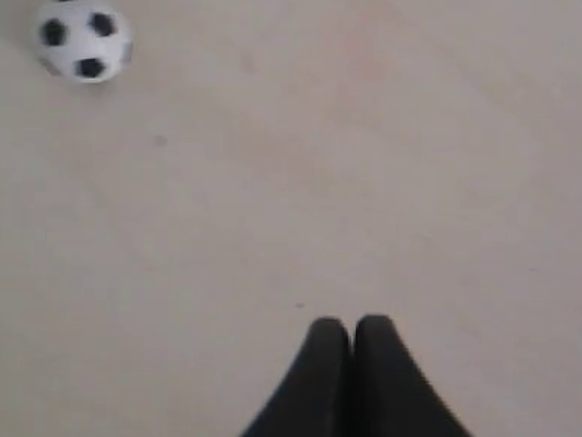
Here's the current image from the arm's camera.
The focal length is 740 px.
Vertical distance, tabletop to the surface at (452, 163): 0 mm
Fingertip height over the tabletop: 182 mm
